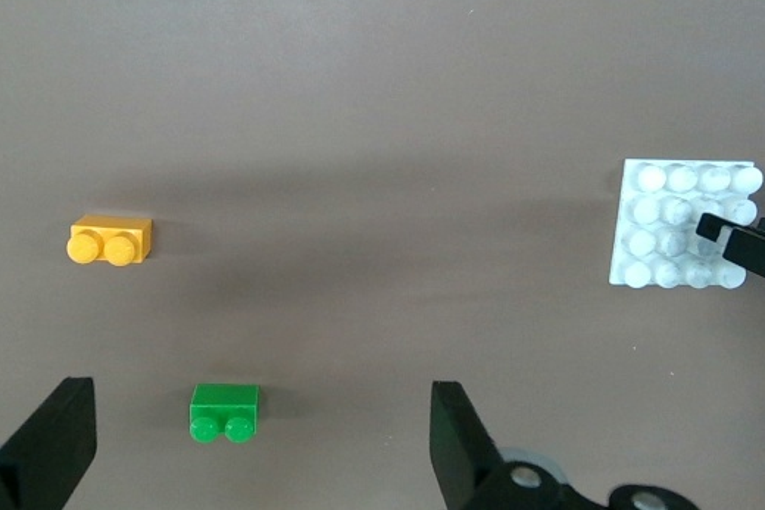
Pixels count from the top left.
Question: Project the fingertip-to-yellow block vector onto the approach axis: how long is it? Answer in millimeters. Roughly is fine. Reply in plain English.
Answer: 320 millimetres.

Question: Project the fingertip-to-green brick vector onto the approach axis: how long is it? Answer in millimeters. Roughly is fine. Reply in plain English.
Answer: 355 millimetres.

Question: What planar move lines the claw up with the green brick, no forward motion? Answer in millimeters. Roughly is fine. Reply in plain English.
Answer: Go 62 millimetres to the left and 191 millimetres down.

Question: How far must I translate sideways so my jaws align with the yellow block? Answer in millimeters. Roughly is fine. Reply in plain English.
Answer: Something like 153 millimetres to the left.

